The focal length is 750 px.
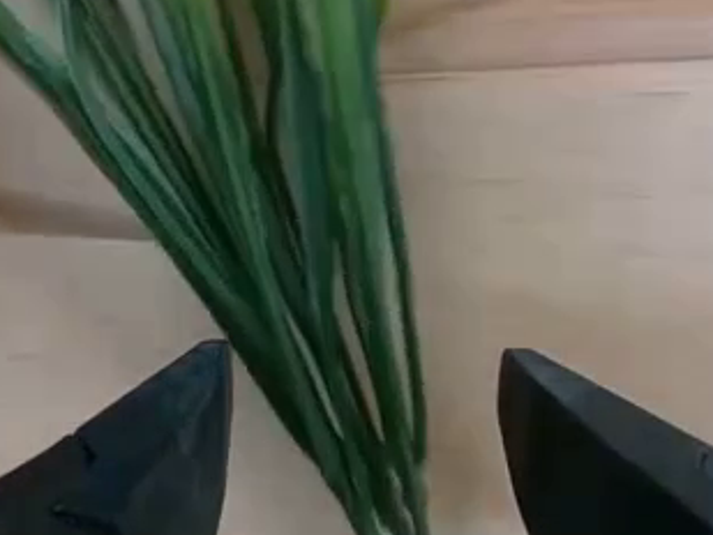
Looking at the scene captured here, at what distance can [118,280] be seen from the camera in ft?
0.434

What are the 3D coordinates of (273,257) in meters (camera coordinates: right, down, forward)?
(-0.013, -0.002, 0.119)

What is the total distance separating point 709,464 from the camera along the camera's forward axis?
0.240 feet

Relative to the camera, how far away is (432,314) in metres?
0.123

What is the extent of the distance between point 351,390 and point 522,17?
6.4 centimetres

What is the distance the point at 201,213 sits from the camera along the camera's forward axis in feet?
0.397

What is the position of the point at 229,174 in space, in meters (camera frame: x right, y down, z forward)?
(-0.020, -0.015, 0.117)

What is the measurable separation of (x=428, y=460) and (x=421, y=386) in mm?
13

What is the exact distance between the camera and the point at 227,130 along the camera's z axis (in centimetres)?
11.5

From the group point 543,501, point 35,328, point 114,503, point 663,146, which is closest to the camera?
point 114,503

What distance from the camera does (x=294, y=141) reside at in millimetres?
115

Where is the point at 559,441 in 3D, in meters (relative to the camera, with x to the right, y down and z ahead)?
(0.023, 0.020, 0.087)

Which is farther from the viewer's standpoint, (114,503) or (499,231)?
(499,231)

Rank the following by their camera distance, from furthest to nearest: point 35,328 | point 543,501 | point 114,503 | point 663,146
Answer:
point 35,328
point 663,146
point 543,501
point 114,503

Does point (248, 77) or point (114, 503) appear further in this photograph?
point (248, 77)

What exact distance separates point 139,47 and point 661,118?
82mm

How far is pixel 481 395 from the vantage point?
0.405 feet

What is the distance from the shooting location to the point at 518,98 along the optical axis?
0.116 m

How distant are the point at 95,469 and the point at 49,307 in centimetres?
7.7

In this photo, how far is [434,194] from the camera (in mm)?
120

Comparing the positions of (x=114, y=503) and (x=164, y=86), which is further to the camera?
(x=164, y=86)

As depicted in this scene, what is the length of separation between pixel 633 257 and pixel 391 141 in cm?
4.1

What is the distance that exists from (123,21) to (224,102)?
2.5cm
